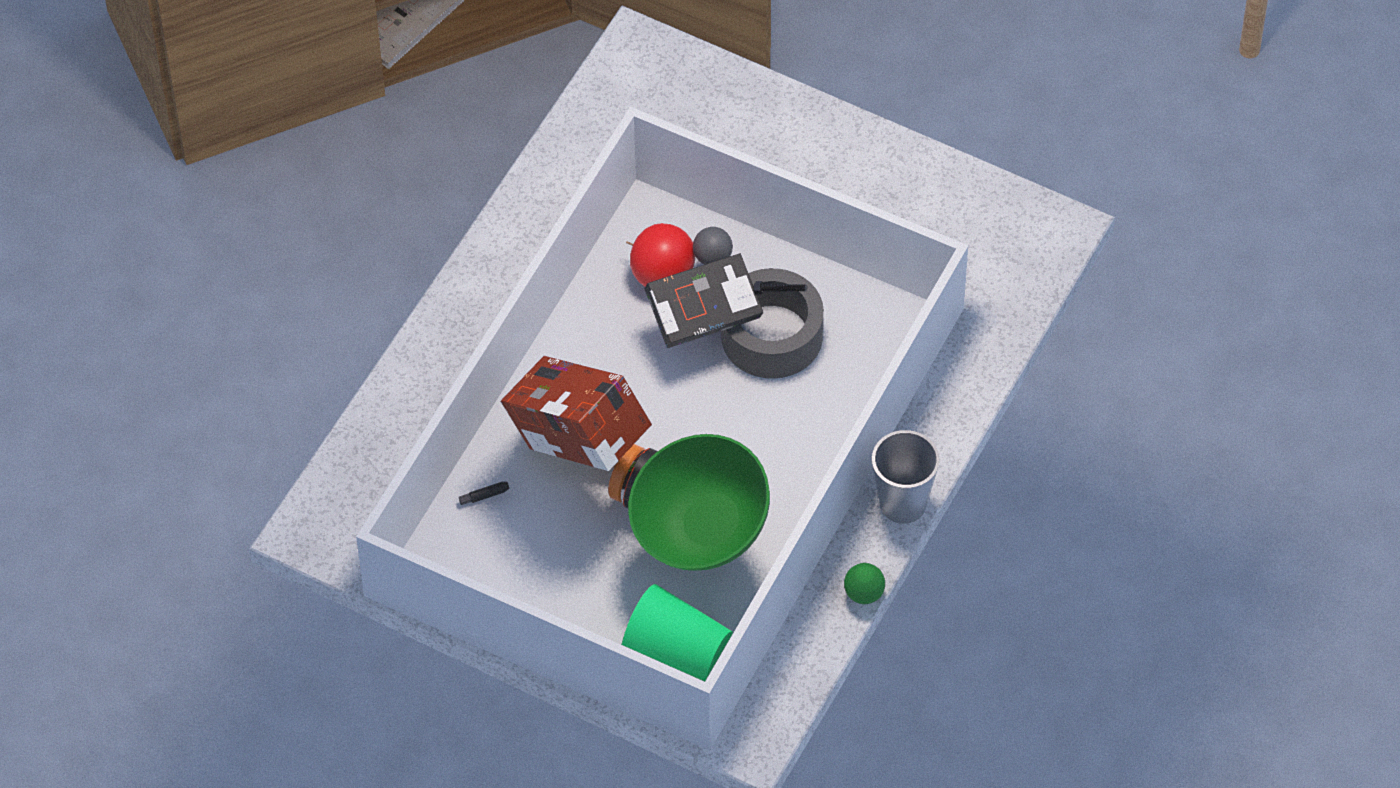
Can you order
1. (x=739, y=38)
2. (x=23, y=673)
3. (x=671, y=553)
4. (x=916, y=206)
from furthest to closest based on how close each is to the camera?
(x=739, y=38) > (x=23, y=673) > (x=916, y=206) > (x=671, y=553)

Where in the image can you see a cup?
(675, 633)

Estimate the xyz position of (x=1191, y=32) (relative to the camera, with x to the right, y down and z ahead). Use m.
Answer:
(0.658, -0.484, 6.267)

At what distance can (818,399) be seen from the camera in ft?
16.245

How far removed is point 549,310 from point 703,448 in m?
0.303

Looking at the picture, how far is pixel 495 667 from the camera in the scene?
478.9 centimetres

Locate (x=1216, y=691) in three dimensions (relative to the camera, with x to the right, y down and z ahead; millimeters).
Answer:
(632, 364, 5727)

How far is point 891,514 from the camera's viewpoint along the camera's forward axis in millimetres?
4860

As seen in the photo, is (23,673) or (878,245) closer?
(878,245)

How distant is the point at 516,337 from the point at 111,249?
4.262ft

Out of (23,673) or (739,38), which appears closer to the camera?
(23,673)

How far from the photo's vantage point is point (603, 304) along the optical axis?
501.8cm

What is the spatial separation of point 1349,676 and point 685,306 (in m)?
1.233

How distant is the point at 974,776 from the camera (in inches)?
223.07

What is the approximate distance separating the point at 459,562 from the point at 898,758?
3.289 feet

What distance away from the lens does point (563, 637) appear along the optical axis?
4685mm

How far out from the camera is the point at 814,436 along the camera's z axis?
4927 mm

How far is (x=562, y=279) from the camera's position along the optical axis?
196.91 inches
